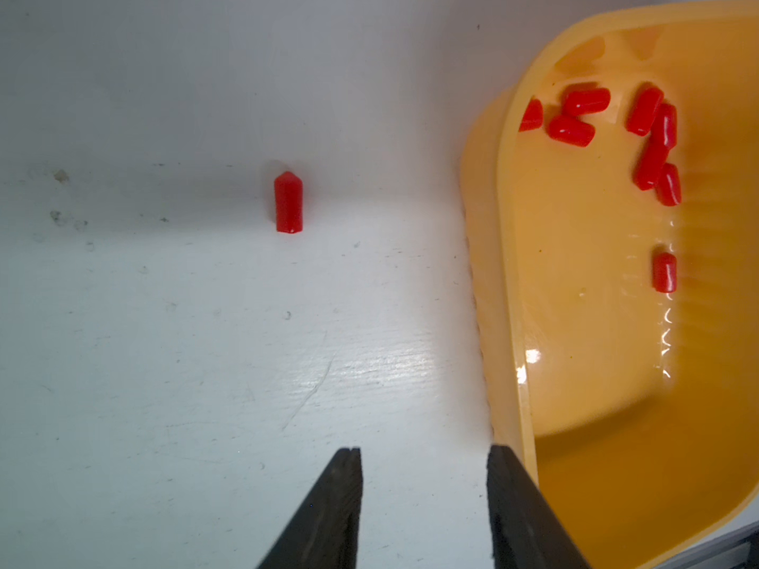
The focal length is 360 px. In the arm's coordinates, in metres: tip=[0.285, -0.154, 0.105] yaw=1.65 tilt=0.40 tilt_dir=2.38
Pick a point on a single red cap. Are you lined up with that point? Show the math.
Single red cap: at (288, 203)
Going straight down, the gripper lands at: (371, 328)
Offset right in the image ≈ -0.034 m
Offset up in the image ≈ 0.061 m
Image right, in the arm's axes = (cos(yaw), sin(yaw)) = (cos(1.65), sin(1.65)) = (-0.079, 0.997)
Image up, in the arm's axes = (-sin(yaw), cos(yaw)) = (-0.997, -0.079)
Move = offset right × image right + offset up × image up = -0.034 × (-0.079, 0.997) + 0.061 × (-0.997, -0.079) = (-0.058, -0.039) m
Goal = tip + move = (0.285, -0.154) + (-0.058, -0.039) = (0.227, -0.193) m
Length of the move = √((-0.058)² + (-0.039)²) = 0.070 m
Lined up (within 0.02 m)? 0.070 ≥ 0.02, so no
